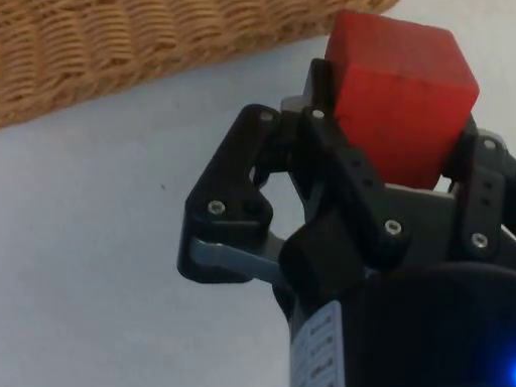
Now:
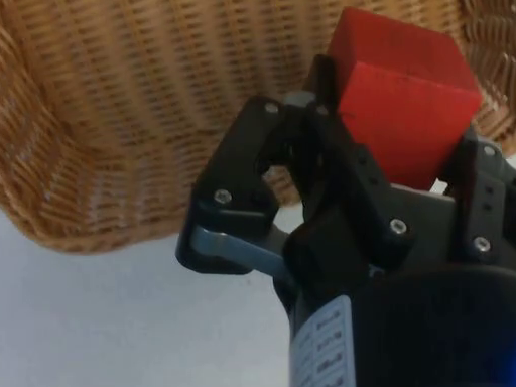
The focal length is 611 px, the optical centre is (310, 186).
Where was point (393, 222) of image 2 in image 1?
moved
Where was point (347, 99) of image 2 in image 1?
moved
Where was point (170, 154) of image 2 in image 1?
[39, 34]
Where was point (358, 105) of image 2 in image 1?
moved
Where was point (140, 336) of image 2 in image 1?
[61, 248]
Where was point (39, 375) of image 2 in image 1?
out of view
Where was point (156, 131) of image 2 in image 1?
[21, 10]
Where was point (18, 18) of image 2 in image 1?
out of view
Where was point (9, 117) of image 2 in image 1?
out of view
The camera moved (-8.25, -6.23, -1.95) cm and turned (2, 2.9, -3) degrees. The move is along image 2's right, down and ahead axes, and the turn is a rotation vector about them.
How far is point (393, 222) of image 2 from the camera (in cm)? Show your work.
In image 1: it moved, so can't triangulate
Depth by eye ≈ 14.2 cm
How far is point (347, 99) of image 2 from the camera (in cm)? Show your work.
In image 1: it moved, so can't triangulate
Depth by eye ≈ 19.4 cm
